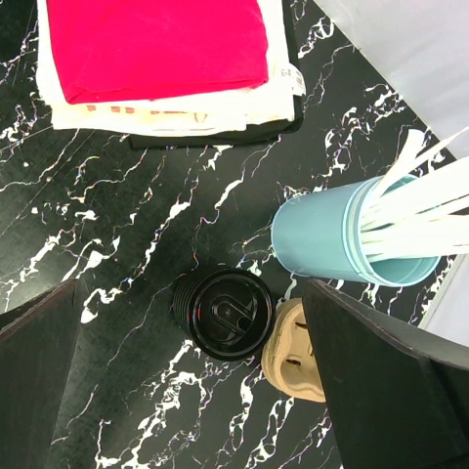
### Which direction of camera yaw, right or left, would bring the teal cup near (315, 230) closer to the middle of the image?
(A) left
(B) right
B

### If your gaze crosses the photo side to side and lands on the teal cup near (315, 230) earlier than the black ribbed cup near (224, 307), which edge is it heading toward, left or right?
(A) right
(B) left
B

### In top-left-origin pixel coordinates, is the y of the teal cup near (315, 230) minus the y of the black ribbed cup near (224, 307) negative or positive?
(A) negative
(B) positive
A

